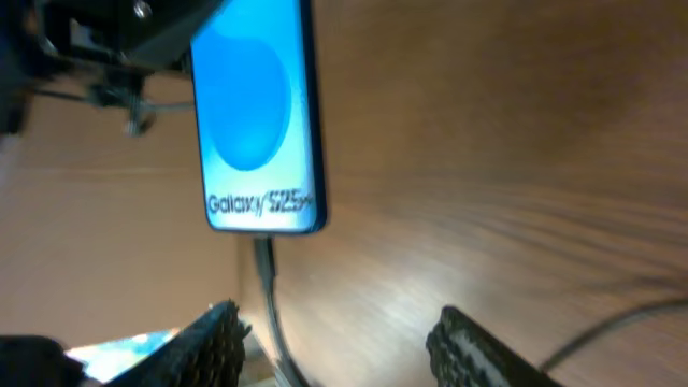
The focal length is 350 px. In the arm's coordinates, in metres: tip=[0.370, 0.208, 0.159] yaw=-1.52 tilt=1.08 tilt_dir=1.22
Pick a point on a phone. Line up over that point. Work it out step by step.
Phone: pixel (254, 44)
Where the gripper would land: (623, 248)
Error right in the picture: about -0.047 m
Error up in the picture: about 0.084 m
Picture right, in the arm's axes = (cos(yaw), sin(yaw)) = (cos(-1.52), sin(-1.52)) = (0.051, -0.999)
Picture up, in the arm's axes = (-sin(yaw), cos(yaw)) = (0.999, 0.051)
Move = error right * picture right + error up * picture up = -0.047 * (0.051, -0.999) + 0.084 * (0.999, 0.051) = (0.082, 0.051) m
Goal = tip + move = (0.370, 0.208) + (0.082, 0.051) = (0.452, 0.259) m
Distance to move = sqrt(0.082^2 + 0.051^2) = 0.097 m
Lined up before the move (within 0.02 m)? 0.097 >= 0.02, so no
